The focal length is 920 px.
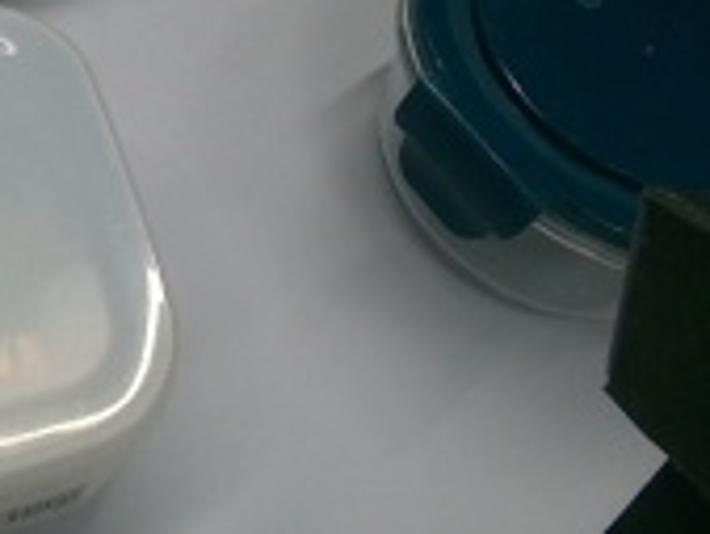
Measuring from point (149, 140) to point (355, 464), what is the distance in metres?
0.124

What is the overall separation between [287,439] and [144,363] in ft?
0.267

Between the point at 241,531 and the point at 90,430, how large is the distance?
7.9 cm

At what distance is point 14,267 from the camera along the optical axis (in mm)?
189

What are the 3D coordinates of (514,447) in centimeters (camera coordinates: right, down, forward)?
(4.6, 5.5, 29.0)

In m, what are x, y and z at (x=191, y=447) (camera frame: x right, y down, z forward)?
(-0.046, 0.050, 0.250)

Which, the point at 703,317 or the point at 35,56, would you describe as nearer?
the point at 703,317

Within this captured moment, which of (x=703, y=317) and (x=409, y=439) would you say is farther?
(x=409, y=439)

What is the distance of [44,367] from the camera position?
0.180 m

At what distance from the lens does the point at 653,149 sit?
0.893 ft

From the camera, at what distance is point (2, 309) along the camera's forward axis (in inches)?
7.19

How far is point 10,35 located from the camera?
0.718 ft

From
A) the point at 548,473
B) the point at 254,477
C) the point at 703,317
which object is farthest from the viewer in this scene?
the point at 548,473

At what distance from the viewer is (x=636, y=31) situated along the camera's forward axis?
298mm

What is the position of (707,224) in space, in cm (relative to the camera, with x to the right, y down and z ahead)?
(3.4, -0.4, 9.7)

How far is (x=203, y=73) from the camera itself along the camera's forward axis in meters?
0.323

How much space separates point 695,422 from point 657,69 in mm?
215

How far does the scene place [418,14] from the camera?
27.1cm

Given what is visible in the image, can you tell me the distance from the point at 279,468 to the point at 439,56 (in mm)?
124

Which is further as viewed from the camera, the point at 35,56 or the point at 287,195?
the point at 287,195

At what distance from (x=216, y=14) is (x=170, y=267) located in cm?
11.5

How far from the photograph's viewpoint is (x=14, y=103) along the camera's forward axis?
0.687 feet

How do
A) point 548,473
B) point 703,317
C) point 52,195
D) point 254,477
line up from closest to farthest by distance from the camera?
point 703,317 < point 52,195 < point 254,477 < point 548,473
